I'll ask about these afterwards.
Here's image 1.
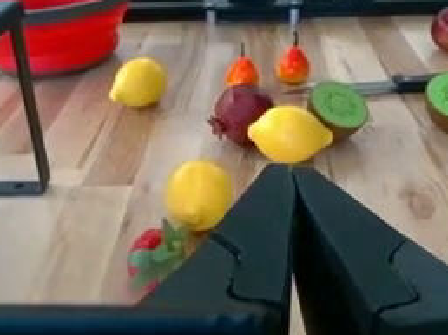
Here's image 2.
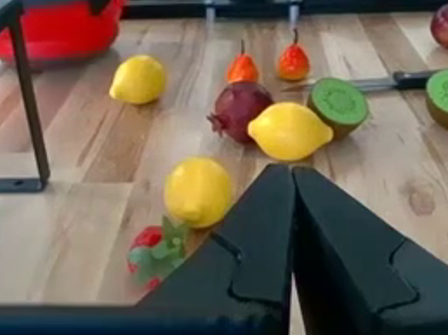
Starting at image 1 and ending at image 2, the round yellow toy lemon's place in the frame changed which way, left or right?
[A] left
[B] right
[A]
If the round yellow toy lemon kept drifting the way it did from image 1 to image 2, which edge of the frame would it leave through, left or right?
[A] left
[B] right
[A]
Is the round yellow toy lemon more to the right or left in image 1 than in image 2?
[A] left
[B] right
[B]
